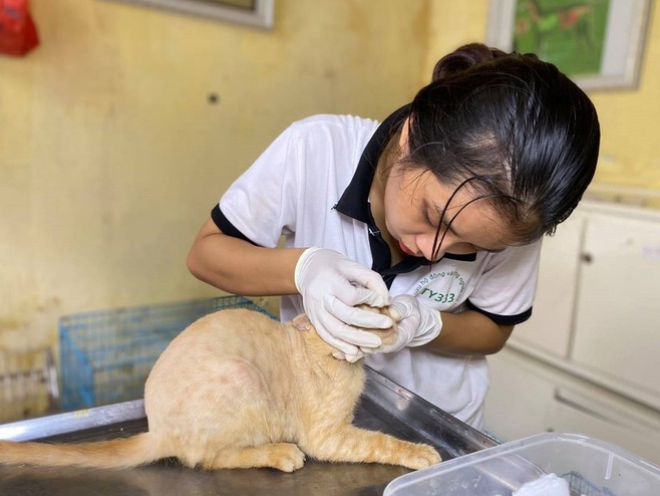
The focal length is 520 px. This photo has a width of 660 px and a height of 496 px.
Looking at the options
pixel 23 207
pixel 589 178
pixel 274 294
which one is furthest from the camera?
pixel 23 207

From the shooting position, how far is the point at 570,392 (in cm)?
185

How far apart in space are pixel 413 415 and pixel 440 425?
0.21 feet

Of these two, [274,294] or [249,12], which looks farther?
[249,12]

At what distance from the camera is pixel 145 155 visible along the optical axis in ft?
5.81

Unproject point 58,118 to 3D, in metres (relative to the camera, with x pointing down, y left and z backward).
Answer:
(-0.41, 0.87, -1.65)

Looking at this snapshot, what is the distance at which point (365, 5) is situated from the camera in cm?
110

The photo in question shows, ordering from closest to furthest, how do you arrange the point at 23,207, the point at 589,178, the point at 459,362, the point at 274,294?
the point at 589,178 < the point at 274,294 < the point at 459,362 < the point at 23,207

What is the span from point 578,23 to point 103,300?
1857 mm

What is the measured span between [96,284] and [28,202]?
1.11 feet

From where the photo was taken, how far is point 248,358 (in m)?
0.85

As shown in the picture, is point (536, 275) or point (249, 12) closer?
point (536, 275)

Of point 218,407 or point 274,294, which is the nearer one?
point 218,407

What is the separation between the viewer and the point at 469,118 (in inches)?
27.9

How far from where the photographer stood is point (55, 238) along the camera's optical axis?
1671mm

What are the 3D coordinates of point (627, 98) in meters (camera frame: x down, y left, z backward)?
(-0.52, -1.04, -1.83)

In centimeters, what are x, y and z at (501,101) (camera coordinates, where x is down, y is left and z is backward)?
(-19, -23, -69)

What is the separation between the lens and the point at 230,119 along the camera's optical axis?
1822mm

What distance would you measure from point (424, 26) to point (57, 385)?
63.3 inches

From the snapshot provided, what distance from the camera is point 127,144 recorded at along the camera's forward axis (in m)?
1.74

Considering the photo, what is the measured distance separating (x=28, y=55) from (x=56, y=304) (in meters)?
0.79

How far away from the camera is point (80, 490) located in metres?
0.71

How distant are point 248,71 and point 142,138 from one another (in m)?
0.42
